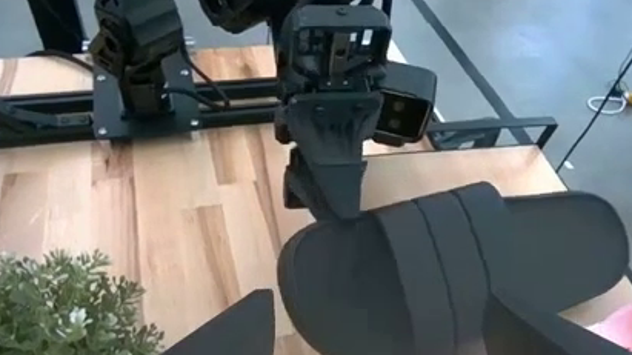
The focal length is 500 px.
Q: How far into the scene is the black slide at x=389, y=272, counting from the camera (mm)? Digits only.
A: 300
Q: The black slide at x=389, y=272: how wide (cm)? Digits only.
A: 9.5
